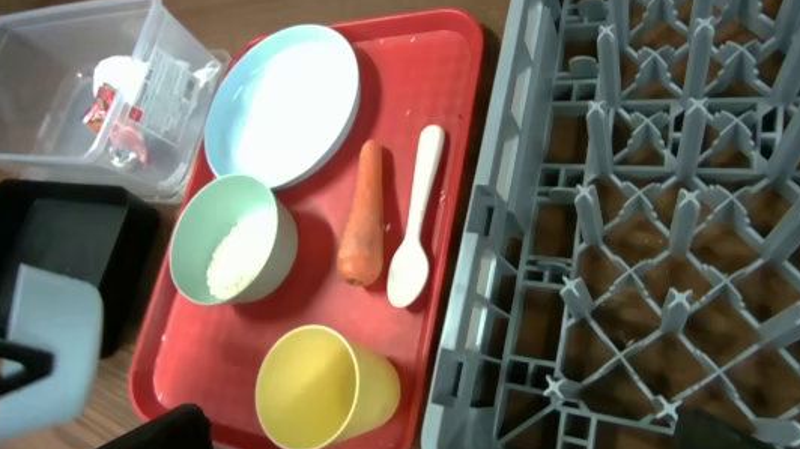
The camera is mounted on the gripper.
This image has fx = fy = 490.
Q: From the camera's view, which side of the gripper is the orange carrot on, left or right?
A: left
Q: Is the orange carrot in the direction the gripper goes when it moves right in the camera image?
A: no
